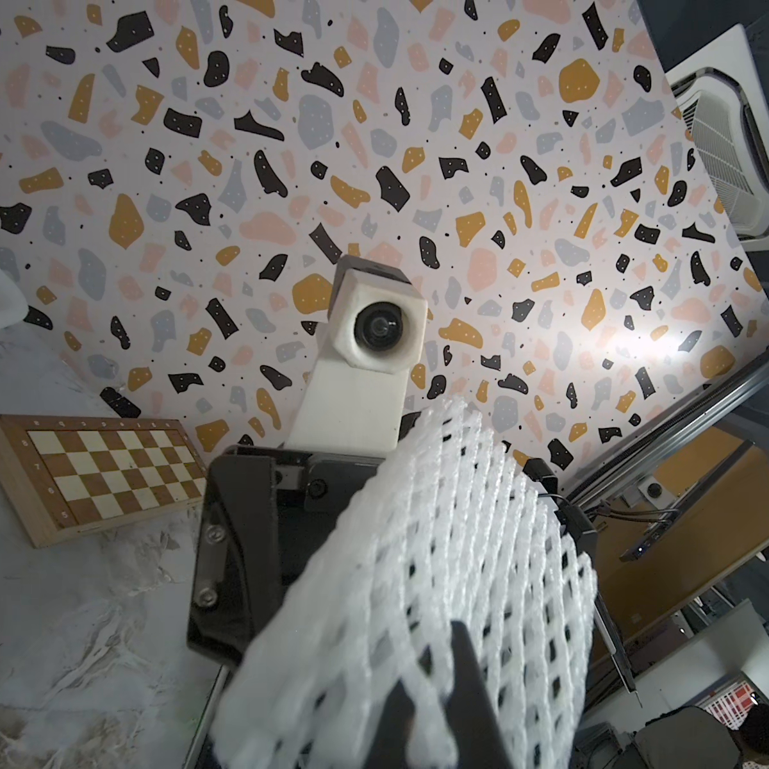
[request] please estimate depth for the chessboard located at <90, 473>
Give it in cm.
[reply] 44.4 centimetres
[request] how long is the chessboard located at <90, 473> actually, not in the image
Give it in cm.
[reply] 22.0 centimetres
